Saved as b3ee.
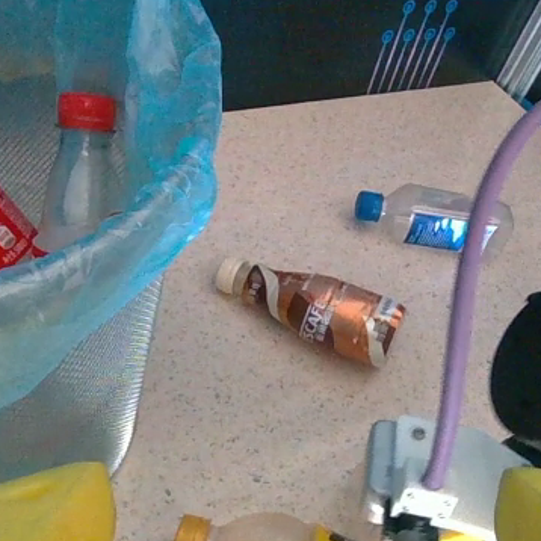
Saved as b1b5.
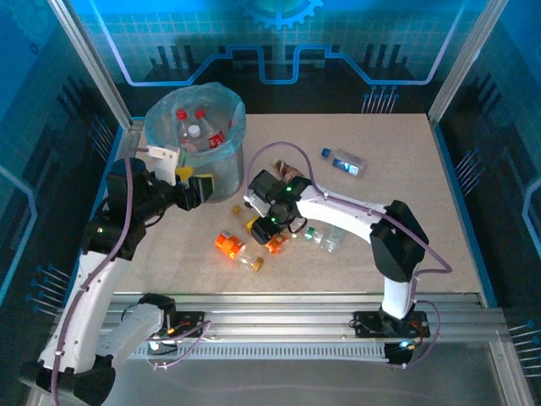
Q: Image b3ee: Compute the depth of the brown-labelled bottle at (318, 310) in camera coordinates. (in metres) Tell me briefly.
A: Relative to the camera, the brown-labelled bottle at (318, 310) sits at a depth of 0.485m.
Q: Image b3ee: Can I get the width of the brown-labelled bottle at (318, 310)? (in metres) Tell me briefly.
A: The estimated width of the brown-labelled bottle at (318, 310) is 0.052m.
